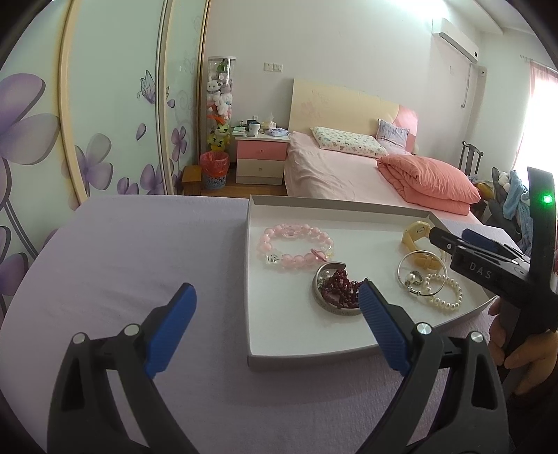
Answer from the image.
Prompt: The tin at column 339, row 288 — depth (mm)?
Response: 203 millimetres

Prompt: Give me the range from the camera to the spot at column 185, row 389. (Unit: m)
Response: 0.116 metres

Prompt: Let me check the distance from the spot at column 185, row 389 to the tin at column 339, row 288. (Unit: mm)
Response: 169 millimetres

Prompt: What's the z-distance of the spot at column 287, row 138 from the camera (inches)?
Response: 68.7 inches

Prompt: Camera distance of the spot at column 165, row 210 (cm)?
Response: 28.9 centimetres

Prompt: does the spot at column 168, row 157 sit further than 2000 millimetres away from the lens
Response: Nope

